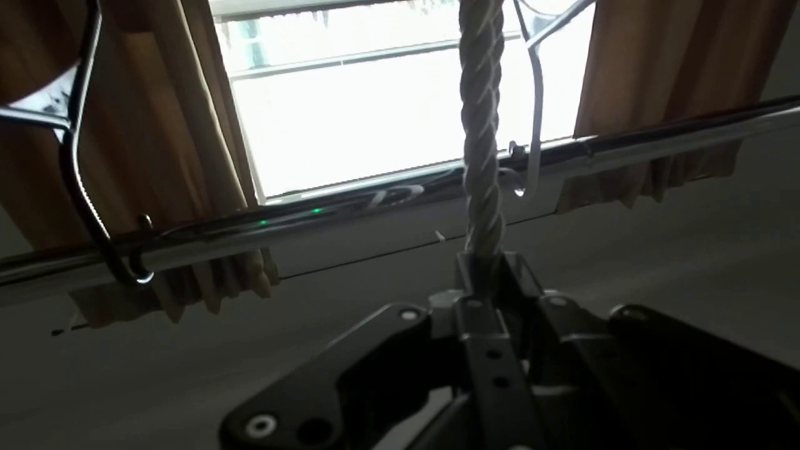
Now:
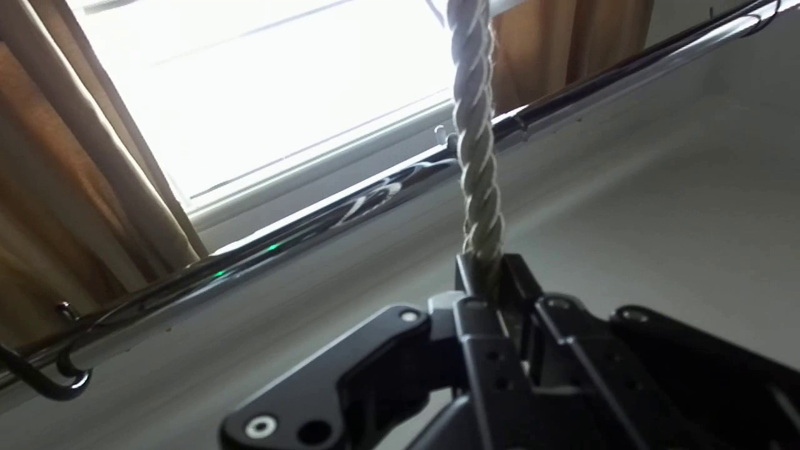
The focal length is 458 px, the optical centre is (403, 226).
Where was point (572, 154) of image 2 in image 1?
[648, 239]
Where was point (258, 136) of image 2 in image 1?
[340, 157]
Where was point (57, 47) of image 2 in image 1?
[193, 44]
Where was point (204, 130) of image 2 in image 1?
[294, 142]
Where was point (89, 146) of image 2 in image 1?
[195, 132]
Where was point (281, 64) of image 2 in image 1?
[376, 96]
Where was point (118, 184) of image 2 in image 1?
[209, 170]
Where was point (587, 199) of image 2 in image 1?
[657, 289]
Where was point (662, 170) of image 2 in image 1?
[746, 276]
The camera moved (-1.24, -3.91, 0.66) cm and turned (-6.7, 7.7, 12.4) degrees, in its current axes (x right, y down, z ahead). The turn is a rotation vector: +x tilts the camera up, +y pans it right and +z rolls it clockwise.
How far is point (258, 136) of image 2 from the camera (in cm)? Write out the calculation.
Same point in image 1: (340, 157)
Lens distortion: small
Corrected for the turn = (340, 157) rotated by (6.7, -7.7, -12.4) degrees = (254, 121)
Disparity in y = 121 − 136 = -15 px
Pixels from centre = 121 − 226 = -105 px
Depth = (focal length × move down − pixels from centre × move ahead) / disparity = (458 × (-3.91) − (-105) × 0.66) / (-15) = (-1790.78 − (-69.3)) / (-15) = -1721.48 / (-15) = 114.8 cm
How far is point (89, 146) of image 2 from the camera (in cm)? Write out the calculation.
Same point in image 1: (195, 132)
Lens distortion: small
Corrected for the turn = (195, 132) rotated by (6.7, -7.7, -12.4) degrees = (85, 125)
Disparity in y = 125 − 146 = -21 px
Pixels from centre = 125 − 226 = -101 px
Depth = (focal length × move down − pixels from centre × move ahead) / disparity = (458 × (-3.91) − (-101) × 0.66) / (-21) = (-1790.78 − (-66.66)) / (-21) = -1724.12 / (-21) = 82.1 cm
